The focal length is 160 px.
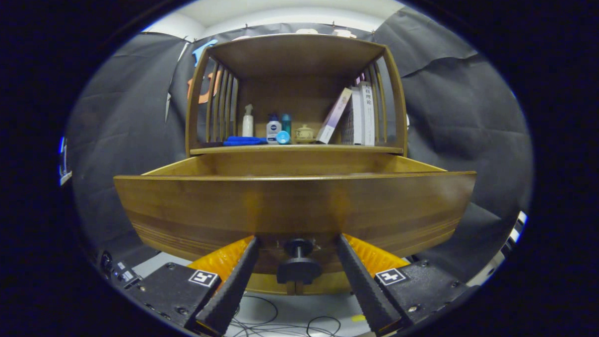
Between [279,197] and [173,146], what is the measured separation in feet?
3.889

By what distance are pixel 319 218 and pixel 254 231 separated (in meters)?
0.063

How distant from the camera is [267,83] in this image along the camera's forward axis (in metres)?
0.630

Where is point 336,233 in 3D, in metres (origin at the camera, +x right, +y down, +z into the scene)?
(0.037, 0.072, 0.141)

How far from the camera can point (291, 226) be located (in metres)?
0.136

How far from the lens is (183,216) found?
0.432 ft

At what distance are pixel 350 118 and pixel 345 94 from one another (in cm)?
11.1

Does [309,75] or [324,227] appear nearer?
[324,227]

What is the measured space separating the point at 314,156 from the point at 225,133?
38.7cm

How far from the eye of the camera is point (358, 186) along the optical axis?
12.8cm

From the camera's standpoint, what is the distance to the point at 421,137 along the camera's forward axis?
82.5cm

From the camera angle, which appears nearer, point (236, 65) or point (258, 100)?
point (236, 65)

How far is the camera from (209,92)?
1.313 feet

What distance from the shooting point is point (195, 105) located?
327 millimetres

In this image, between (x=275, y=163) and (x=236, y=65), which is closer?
(x=275, y=163)

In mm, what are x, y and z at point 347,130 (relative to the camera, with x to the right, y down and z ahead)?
(188, -173, 591)

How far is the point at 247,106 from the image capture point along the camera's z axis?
622 millimetres
